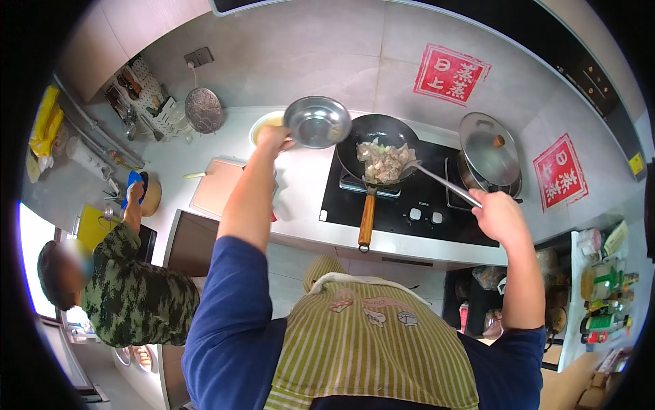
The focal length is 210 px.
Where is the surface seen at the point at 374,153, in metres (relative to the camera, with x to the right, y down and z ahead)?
(0.121, -0.209, 0.730)

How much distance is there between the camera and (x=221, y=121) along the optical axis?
2.906ft

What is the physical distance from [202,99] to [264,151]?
0.788 m

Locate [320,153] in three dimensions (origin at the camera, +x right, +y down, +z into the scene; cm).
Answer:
(-8.3, -23.7, 84.4)

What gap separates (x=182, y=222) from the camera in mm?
824

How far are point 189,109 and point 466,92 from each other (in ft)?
4.291

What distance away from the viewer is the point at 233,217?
1.084 ft

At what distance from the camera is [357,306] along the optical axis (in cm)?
29.6

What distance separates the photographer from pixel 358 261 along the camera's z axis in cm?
145.7

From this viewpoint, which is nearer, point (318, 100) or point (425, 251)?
point (318, 100)

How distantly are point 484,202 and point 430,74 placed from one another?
0.558 m

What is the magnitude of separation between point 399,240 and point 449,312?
677 mm

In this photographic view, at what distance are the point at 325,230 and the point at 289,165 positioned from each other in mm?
318

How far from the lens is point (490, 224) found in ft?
0.961

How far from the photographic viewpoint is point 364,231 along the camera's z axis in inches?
21.46

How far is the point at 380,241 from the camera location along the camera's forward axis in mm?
1185

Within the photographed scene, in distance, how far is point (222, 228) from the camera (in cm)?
32.0

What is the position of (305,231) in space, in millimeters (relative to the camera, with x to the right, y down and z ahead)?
(-127, 75, 741)

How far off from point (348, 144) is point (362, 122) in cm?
9.6
